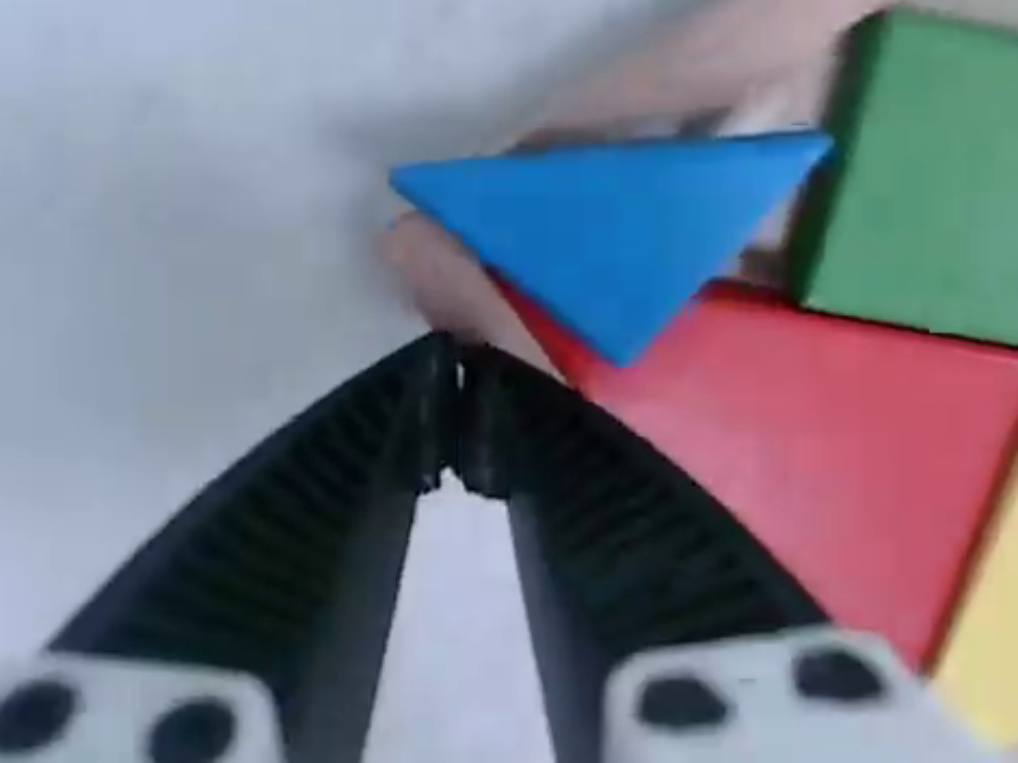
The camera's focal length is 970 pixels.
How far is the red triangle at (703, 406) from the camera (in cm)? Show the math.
Physical size ≈ 6.0 cm
Opposite edges: (543, 345), (987, 516)
Apparent size = √((987 − 543)² + (516 − 345)²) = 476 px
Distance from the camera = focal length × physical size ÷ apparent size = 970 × 6.0 ÷ 476 = 12.2 cm
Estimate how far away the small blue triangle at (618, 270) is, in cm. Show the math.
Physical size ≈ 2.5 cm
Opposite edges: (609, 146), (626, 361)
Apparent size = √((626 − 609)² + (361 − 146)²) = 216 px
Distance from the camera = focal length × physical size ÷ apparent size = 970 × 2.5 ÷ 216 = 11.2 cm
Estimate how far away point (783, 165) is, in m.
0.103
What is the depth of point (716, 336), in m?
0.116
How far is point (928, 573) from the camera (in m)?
0.125
